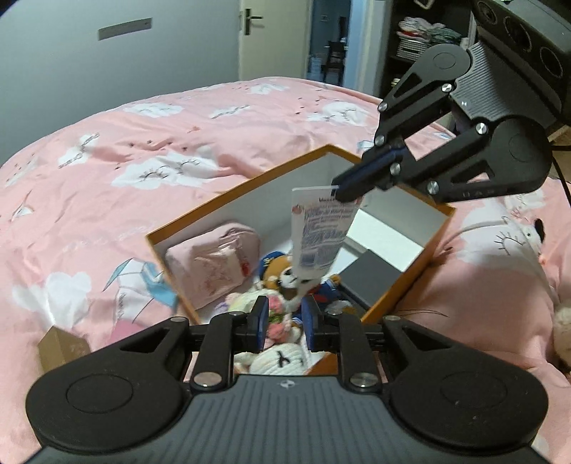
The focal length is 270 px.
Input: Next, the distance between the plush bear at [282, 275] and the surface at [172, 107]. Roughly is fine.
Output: My estimate is 91 centimeters.
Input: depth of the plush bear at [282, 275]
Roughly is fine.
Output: 29 centimeters from the camera.
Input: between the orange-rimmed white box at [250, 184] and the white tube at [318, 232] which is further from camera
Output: The farther one is the orange-rimmed white box.
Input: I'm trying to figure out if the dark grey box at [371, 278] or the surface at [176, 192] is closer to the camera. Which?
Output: Pretty sure it's the dark grey box at [371, 278].
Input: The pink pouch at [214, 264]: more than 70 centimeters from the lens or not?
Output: no
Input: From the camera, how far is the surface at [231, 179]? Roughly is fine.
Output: 52 centimeters.
